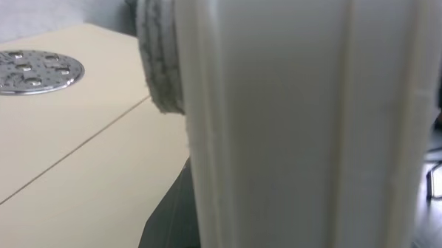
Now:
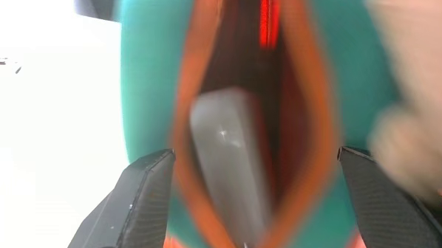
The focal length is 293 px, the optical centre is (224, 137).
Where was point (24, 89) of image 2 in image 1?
[80, 78]
